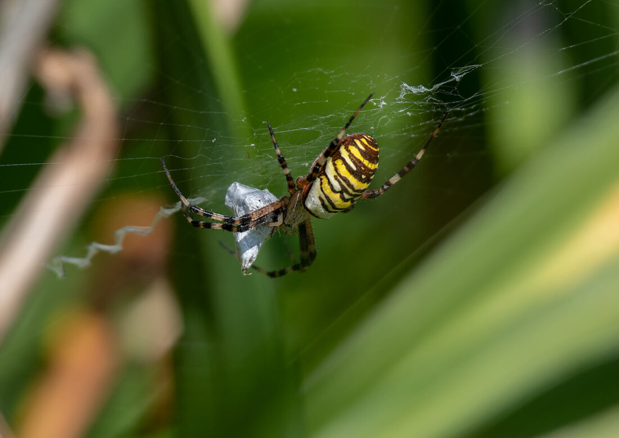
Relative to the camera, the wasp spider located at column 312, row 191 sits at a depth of 0.059 metres.
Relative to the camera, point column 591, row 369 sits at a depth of 0.042 metres.
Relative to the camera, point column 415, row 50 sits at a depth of 0.057 metres.
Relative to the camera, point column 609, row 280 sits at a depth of 0.045 metres.
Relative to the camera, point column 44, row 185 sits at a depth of 0.060 metres.
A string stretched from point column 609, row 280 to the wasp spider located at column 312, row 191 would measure 0.032 metres.
